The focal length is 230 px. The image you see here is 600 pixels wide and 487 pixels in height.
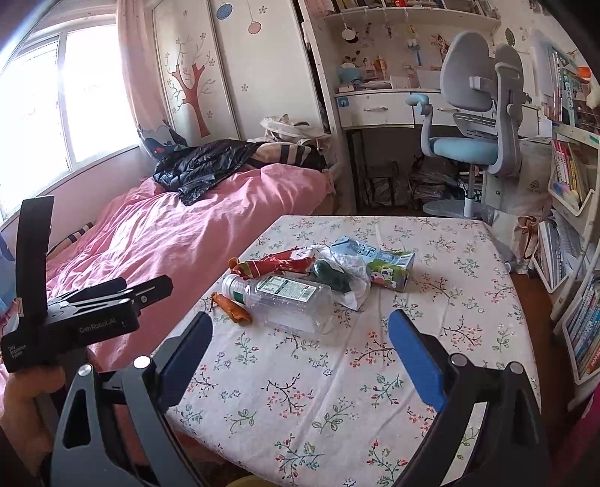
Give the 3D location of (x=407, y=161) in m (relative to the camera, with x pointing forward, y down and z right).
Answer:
(1.503, -0.678, 0.806)

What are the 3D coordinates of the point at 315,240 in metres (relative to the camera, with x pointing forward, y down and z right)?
(0.465, -0.022, 0.031)

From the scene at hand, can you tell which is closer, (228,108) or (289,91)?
(289,91)

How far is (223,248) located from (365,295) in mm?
311

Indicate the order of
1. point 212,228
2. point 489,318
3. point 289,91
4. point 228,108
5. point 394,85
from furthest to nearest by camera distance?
1. point 228,108
2. point 289,91
3. point 394,85
4. point 212,228
5. point 489,318

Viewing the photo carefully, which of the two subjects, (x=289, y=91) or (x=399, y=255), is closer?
(x=399, y=255)

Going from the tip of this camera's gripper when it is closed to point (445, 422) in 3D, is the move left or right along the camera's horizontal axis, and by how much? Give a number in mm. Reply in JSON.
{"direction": "right", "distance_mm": 39}

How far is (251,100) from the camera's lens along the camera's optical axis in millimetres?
1194

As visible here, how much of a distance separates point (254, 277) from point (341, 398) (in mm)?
181

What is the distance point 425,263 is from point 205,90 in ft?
5.464

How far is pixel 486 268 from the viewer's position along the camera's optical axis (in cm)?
28.1

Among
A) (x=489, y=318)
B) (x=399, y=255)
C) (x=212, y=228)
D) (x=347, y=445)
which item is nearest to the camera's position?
(x=347, y=445)

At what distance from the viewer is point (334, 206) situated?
1.240 metres

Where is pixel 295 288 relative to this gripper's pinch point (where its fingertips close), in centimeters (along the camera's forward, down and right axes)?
(14.1, 0.7, -0.7)

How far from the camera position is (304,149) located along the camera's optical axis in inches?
34.30

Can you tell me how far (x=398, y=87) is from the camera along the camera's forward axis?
92.3 centimetres

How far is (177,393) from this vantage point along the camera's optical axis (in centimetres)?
6.7

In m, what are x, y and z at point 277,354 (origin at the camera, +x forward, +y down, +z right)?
(0.256, 0.123, -0.027)

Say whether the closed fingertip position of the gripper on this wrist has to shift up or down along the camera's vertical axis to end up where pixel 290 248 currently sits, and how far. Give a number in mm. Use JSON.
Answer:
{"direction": "up", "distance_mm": 43}

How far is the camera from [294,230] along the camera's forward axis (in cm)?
51.5

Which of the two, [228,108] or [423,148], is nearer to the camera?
[423,148]

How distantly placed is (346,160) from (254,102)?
0.678 meters

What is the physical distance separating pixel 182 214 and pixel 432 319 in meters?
0.649

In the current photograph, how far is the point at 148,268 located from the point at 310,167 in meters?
0.796

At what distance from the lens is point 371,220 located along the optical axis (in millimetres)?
490

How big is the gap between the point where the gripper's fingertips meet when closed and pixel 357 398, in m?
0.135

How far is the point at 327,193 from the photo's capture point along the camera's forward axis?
2.689ft
